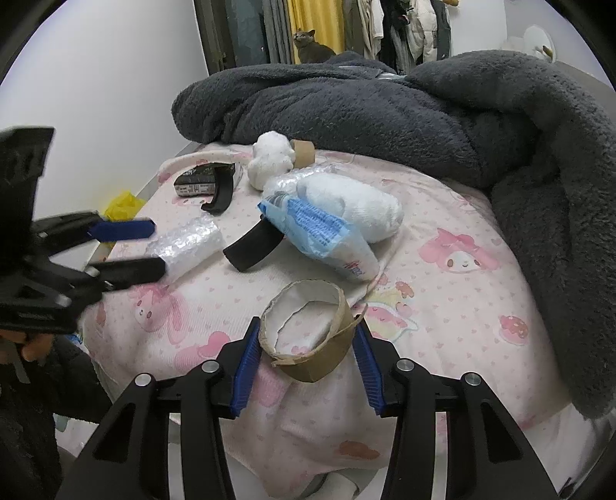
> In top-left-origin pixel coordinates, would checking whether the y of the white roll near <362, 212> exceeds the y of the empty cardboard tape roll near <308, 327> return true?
no
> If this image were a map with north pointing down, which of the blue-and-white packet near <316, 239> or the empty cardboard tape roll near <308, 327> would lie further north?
the empty cardboard tape roll
